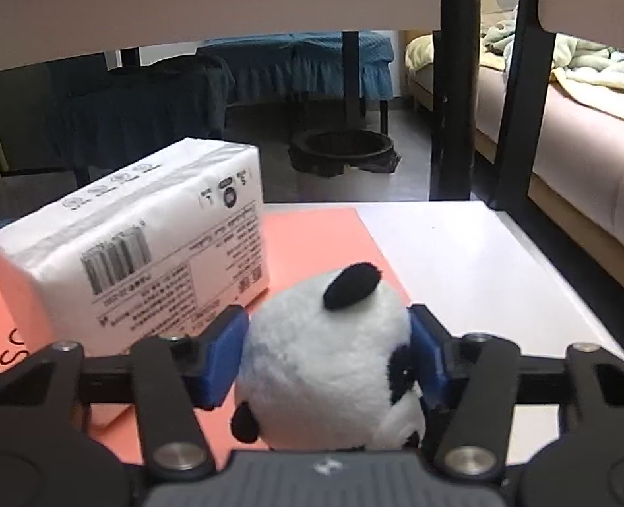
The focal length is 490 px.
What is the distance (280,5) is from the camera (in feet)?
1.541

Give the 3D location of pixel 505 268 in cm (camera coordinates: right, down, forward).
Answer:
(15.1, 1.3, 36.7)

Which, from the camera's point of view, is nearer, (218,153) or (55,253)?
(55,253)

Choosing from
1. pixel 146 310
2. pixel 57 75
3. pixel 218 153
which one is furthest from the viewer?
pixel 57 75

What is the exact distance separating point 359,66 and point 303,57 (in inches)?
8.36

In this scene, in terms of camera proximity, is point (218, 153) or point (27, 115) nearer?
point (218, 153)

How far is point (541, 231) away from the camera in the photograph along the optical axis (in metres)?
1.054

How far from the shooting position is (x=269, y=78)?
1.757 m

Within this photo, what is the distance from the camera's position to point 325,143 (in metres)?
1.045

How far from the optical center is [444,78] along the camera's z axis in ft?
1.774

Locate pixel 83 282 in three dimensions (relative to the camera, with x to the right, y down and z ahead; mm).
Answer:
(-81, 12, 162)

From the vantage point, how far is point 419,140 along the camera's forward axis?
164.7 cm

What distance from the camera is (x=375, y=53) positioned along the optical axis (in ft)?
5.515

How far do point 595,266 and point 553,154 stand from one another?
0.250 m

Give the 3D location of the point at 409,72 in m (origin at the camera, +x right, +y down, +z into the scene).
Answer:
(0.407, -0.751, 1.934)

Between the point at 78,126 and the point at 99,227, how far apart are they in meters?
1.022

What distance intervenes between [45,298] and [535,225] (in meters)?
1.116

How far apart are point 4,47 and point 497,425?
60.8cm

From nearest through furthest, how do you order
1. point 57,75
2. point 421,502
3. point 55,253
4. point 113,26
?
point 421,502
point 55,253
point 113,26
point 57,75

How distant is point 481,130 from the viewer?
129.7 cm

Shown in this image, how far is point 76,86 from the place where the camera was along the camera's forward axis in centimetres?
103.3

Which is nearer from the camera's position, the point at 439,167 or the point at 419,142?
the point at 439,167

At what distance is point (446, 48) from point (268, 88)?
53.48 inches
